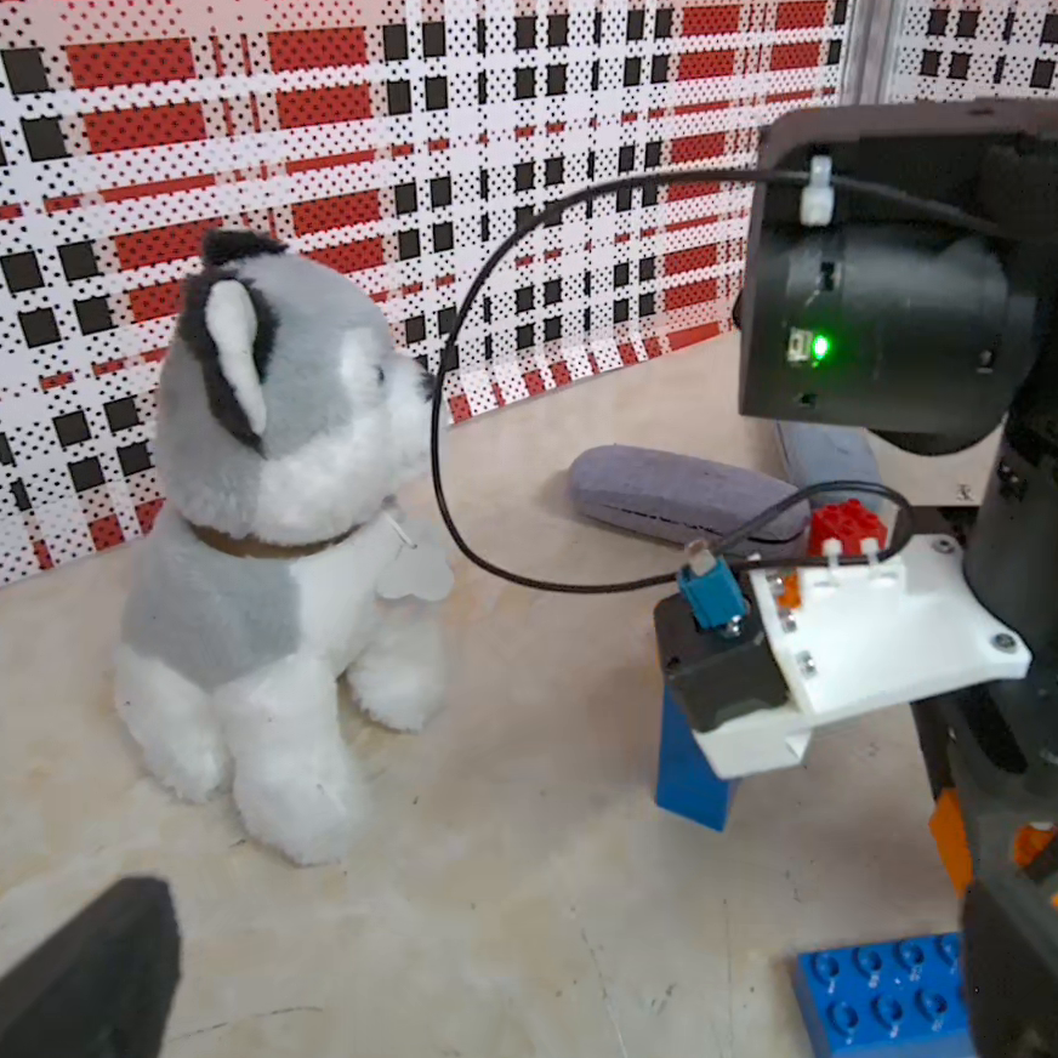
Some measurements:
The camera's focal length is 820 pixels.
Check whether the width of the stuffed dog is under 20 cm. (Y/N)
Y
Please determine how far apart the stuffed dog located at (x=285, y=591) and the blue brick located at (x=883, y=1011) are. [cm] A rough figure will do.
26 cm
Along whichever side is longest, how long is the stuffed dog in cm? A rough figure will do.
22 cm
